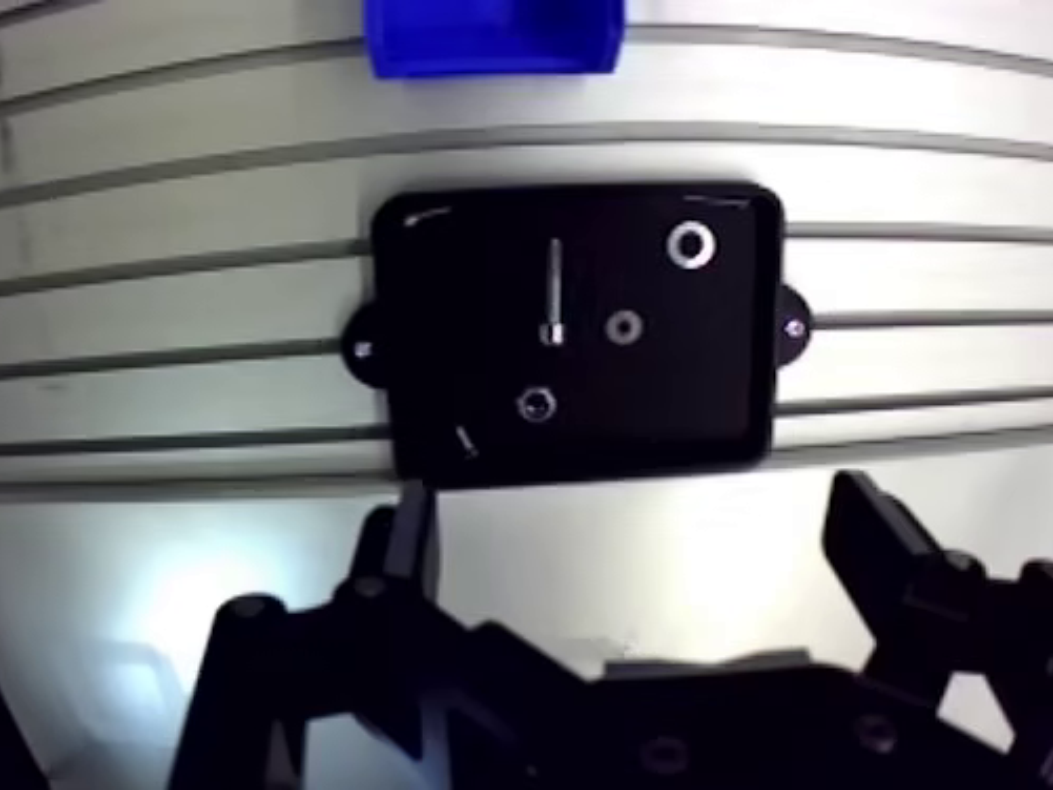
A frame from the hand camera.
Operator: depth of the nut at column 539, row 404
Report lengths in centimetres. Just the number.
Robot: 41.5
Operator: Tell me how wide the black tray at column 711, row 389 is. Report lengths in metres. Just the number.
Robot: 0.152
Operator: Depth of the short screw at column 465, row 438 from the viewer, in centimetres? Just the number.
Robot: 42.0
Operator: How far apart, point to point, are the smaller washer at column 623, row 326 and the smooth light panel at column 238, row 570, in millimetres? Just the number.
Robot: 258
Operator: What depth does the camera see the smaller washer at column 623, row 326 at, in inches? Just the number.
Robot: 15.8
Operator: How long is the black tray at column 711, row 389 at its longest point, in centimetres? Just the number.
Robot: 23.9
